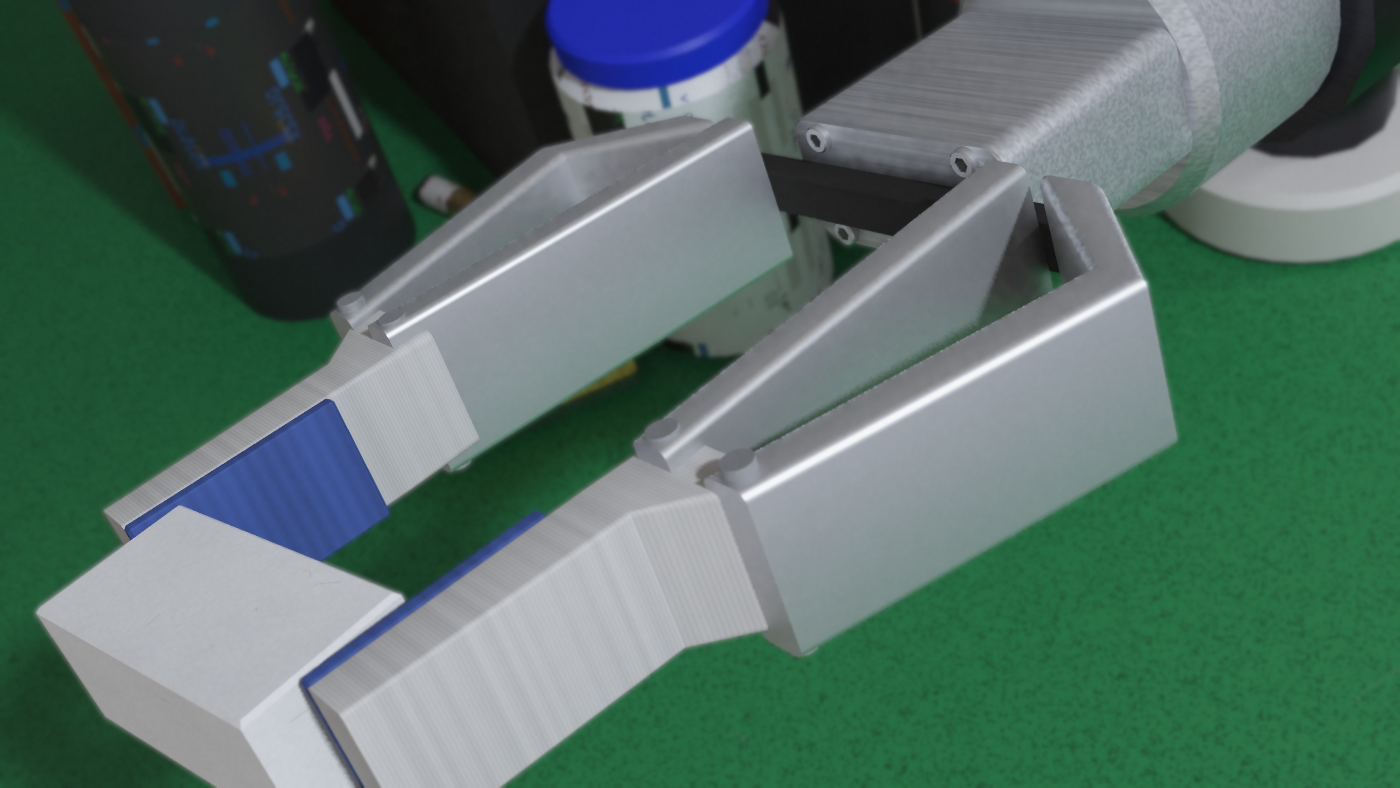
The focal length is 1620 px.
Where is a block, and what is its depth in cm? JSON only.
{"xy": [216, 648], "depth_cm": 19.8}
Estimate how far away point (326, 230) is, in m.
0.697
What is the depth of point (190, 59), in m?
0.625
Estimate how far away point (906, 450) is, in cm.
19.4
